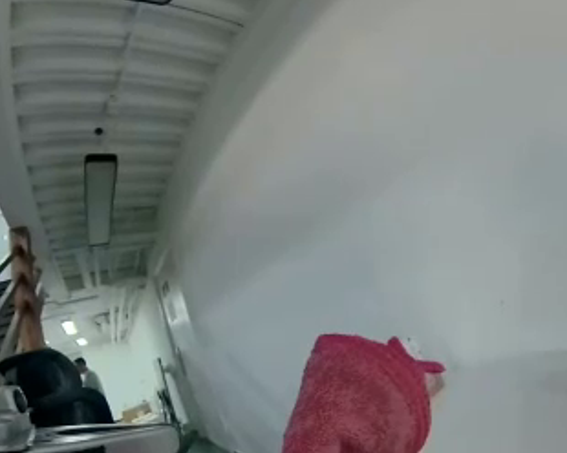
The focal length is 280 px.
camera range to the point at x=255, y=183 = 1.300m.
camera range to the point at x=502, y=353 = 0.480m.
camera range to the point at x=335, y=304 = 0.921m.
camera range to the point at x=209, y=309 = 1.801m.
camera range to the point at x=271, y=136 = 1.202m.
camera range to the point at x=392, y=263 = 0.753m.
